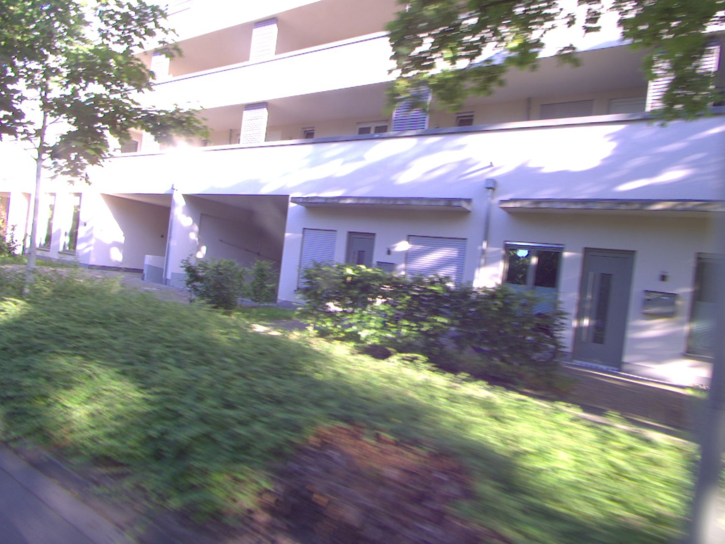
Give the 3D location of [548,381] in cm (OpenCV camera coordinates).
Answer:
(298, 169, 703)

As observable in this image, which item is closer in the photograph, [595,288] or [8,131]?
[8,131]

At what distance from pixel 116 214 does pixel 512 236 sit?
1992cm

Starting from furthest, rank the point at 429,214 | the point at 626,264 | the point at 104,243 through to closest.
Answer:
1. the point at 104,243
2. the point at 429,214
3. the point at 626,264

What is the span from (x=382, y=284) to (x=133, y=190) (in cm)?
1628

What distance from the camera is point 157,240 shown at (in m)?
24.5

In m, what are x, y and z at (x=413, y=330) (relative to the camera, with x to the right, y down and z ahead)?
(0.90, 1.00, 7.85)

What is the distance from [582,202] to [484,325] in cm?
395

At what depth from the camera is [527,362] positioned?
6.69m

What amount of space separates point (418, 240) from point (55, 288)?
8.15 metres

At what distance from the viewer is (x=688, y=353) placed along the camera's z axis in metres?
8.56

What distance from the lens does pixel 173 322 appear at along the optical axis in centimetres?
473

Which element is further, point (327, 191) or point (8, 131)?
point (327, 191)

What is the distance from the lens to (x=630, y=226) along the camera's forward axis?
9.23 m

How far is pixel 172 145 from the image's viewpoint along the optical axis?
314 inches

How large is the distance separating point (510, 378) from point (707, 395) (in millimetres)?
3655

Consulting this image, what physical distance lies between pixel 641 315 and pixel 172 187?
16.7 metres

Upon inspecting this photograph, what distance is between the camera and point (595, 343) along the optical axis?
31.3 feet

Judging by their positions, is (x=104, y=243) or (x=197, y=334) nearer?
(x=197, y=334)

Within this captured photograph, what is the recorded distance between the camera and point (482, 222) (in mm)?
11052

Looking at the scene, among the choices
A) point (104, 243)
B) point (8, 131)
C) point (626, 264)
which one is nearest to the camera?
point (8, 131)

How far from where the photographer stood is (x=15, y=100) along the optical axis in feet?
19.7

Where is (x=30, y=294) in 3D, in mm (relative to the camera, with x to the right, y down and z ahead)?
(-5026, 336, 6967)
